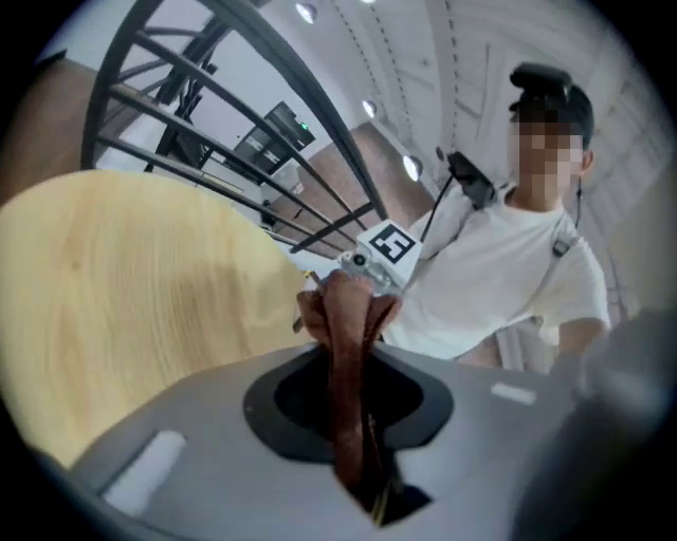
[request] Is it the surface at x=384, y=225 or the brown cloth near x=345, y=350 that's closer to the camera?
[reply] The brown cloth near x=345, y=350.
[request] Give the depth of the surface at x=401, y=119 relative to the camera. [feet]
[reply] Approximately 10.3 ft.
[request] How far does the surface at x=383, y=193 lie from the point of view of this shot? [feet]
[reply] Approximately 11.9 ft.
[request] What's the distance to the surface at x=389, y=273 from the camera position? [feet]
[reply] Approximately 0.9 ft.
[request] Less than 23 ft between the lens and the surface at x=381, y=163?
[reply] Yep.
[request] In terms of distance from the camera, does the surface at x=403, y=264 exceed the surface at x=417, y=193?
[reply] Nope.
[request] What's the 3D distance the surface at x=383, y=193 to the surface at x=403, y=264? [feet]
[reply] Approximately 12.7 ft.
